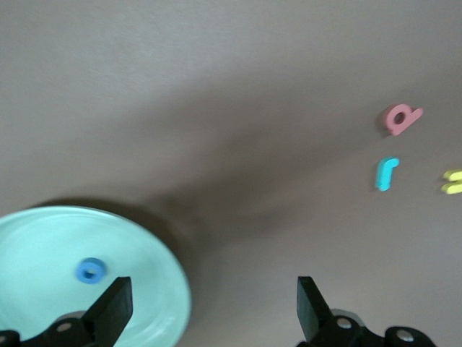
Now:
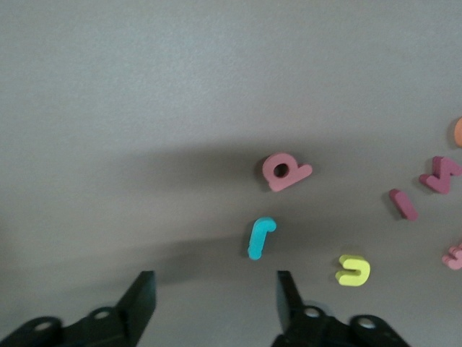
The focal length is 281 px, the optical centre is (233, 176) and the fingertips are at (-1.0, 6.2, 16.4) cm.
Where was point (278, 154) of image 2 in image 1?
[396, 105]
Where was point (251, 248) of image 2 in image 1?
[381, 183]
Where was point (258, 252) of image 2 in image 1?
[386, 185]
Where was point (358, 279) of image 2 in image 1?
[460, 186]
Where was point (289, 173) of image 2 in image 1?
[406, 118]
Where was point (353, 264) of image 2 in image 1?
[458, 175]
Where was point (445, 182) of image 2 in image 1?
out of view
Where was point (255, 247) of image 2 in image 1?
[384, 181]
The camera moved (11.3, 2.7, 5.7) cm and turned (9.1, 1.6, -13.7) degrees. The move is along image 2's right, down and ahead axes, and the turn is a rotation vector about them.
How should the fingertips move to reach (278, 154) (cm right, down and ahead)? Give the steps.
In image 1: (396, 105)
Lens distortion: small
With the camera's turn undone = (396, 105) rotated by (-9.1, -1.6, 13.7) degrees = (390, 189)
Parallax in x = 390 - 278 = 112 px
Pixels from centre = 390 - 233 = 157 px
Depth = (focal length · move right - pixels from centre · move ahead) / parallax = (281 · 11.3 - 157 · 5.7) / 112 = (3175.3 - 894.9) / 112 = 2280.4 / 112 = 20.4 cm
Right of the camera = (x - centre x) · depth / focal length = (278 - 233) · 20.4 / 281 = 3.3 cm
Down from the camera = (y - centre y) · depth / focal length = (154 - 176) · 20.4 / 281 = -1.6 cm
Offset = (right, down, depth) - fingertips = (3.3, -1.6, 20.4) - (-1.0, 6.2, 16.4) = (4.3, -7.8, 4.0) cm
Between the fingers? no
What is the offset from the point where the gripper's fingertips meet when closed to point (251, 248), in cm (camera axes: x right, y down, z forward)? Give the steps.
In image 1: (381, 183)
Lens distortion: small
With the camera's turn undone = (381, 183) rotated by (-9.1, -1.6, 13.7) degrees = (364, 262)
Parallax in x = 364 - 251 = 113 px
Pixels from centre = 364 - 233 = 131 px
Depth = (focal length · move right - pixels from centre · move ahead) / parallax = (281 · 11.3 - 131 · 5.7) / 113 = (3175.3 - 746.7) / 113 = 2428.6 / 113 = 21.5 cm
Right of the camera = (x - centre x) · depth / focal length = (251 - 233) · 21.5 / 281 = 1.4 cm
Down from the camera = (y - centre y) · depth / focal length = (248 - 176) · 21.5 / 281 = 5.5 cm
Offset = (right, down, depth) - fingertips = (1.4, 5.5, 21.5) - (-1.0, 6.2, 16.4) = (2.4, -0.7, 5.1) cm
Between the fingers? no
